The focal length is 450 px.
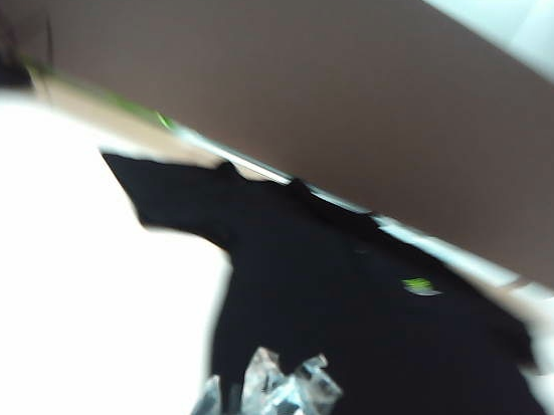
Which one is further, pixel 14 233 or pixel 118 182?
pixel 118 182

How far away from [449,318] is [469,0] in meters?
0.460

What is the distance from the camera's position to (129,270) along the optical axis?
387 millimetres

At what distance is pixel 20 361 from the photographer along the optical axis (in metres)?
0.266

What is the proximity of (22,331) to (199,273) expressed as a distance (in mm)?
173

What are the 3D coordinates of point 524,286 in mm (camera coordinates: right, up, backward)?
(511, -165, -952)

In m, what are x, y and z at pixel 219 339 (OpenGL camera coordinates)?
(-0.047, -0.107, -0.369)

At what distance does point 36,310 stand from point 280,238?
0.327 m

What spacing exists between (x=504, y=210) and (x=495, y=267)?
5.35 inches

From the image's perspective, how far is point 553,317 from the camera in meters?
0.954

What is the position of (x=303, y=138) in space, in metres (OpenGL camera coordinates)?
(0.042, 0.112, -0.741)

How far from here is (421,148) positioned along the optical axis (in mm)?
762

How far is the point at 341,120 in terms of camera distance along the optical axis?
728 mm

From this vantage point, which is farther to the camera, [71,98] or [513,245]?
[513,245]

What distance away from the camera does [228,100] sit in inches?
27.65

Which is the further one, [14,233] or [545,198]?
[545,198]

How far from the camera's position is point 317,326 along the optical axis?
0.456 metres

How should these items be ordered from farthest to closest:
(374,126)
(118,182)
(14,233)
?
(374,126)
(118,182)
(14,233)

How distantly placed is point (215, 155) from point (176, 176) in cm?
15.4

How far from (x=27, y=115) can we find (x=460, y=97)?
0.610 meters

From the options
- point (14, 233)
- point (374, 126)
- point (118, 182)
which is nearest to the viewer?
point (14, 233)

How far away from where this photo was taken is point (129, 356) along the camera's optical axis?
1.015ft

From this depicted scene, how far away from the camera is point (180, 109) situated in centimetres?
70.5
